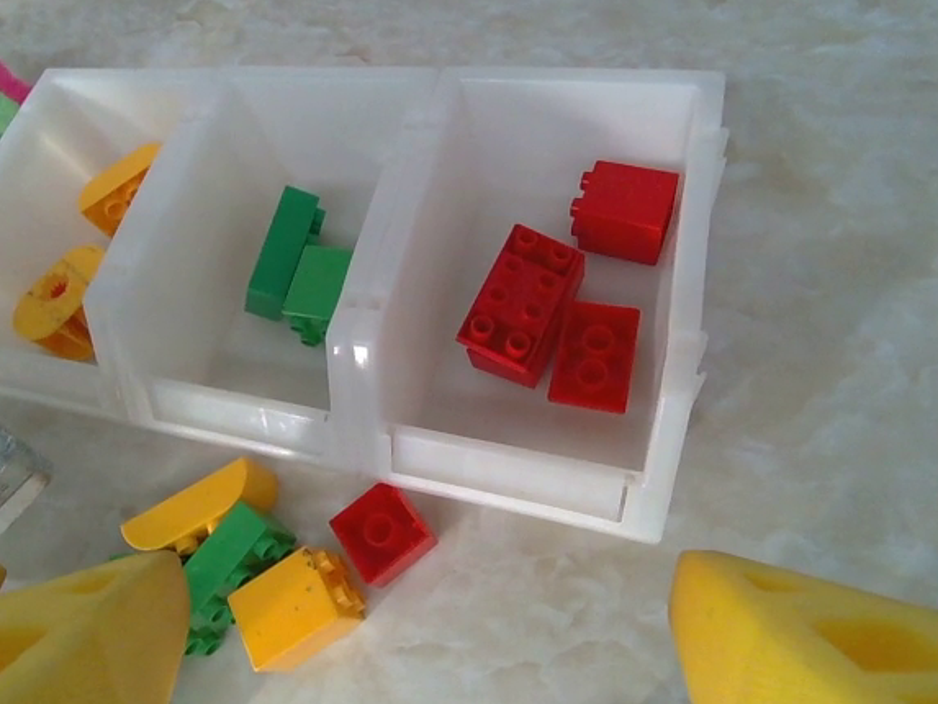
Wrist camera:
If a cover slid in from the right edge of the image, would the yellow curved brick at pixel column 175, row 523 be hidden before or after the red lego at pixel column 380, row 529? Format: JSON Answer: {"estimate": "after"}
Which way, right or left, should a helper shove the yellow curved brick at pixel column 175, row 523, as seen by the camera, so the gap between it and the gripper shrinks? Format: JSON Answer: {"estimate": "right"}
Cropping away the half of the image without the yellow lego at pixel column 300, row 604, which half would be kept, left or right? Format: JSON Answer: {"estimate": "left"}
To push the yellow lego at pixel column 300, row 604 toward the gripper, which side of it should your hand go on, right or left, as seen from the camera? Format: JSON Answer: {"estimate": "left"}
